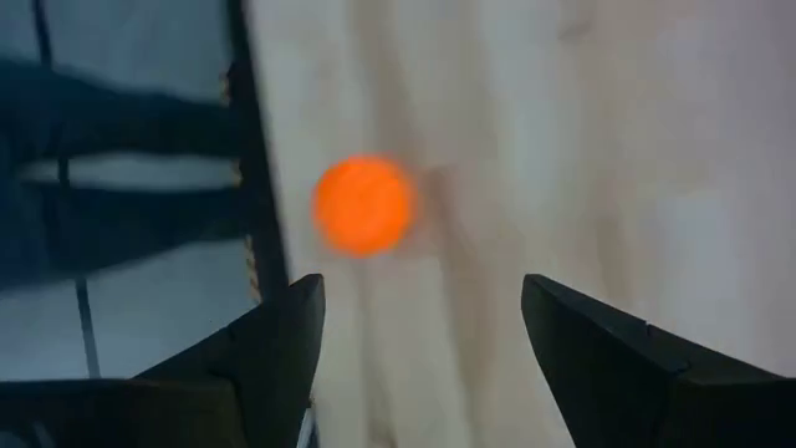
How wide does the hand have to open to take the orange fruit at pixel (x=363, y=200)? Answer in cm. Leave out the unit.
5.1
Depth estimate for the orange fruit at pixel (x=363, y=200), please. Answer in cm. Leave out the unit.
19.4
